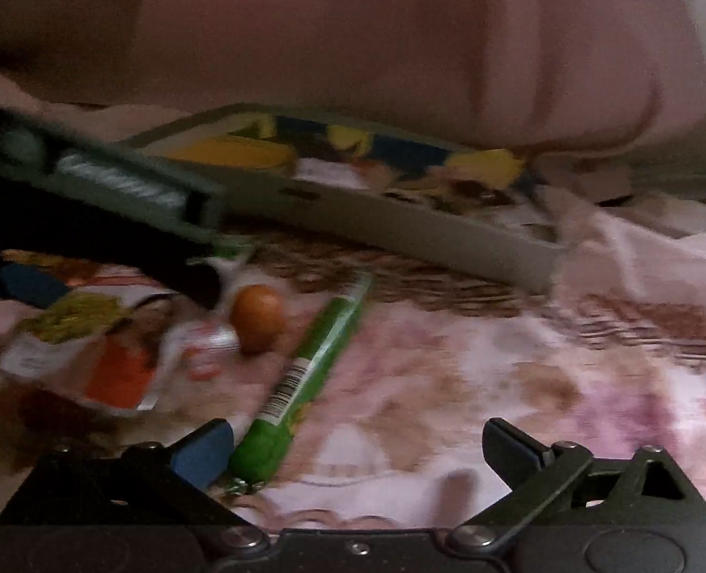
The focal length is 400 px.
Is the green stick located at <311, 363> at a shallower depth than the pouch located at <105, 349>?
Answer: no
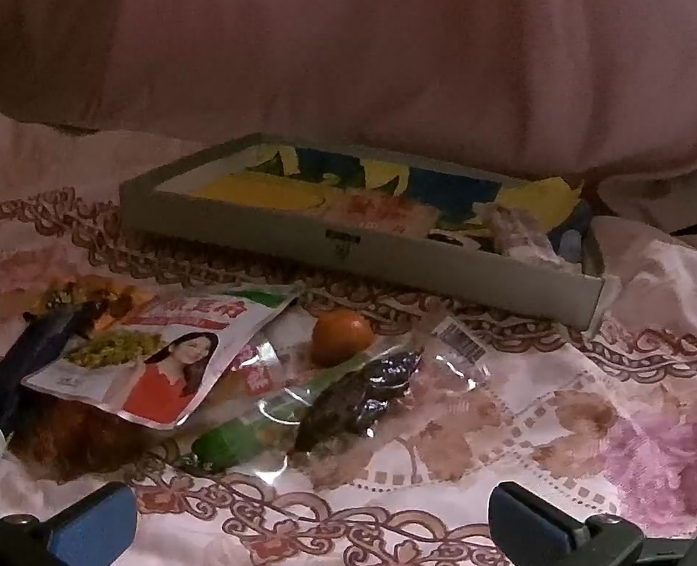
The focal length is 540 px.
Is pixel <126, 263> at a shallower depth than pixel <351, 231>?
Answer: no
